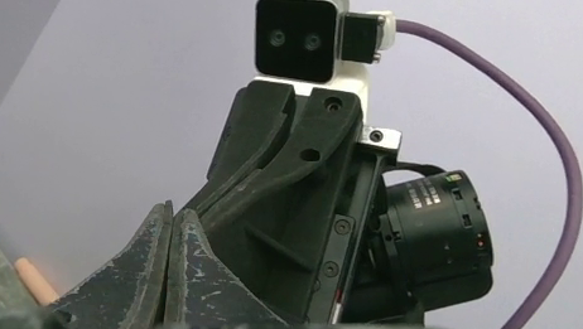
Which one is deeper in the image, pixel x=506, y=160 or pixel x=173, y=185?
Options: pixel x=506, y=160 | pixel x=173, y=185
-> pixel x=173, y=185
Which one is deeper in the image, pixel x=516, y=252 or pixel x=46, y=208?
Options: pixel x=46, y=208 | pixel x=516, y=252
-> pixel x=46, y=208
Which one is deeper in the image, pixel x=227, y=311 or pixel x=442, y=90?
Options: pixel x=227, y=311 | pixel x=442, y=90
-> pixel x=442, y=90
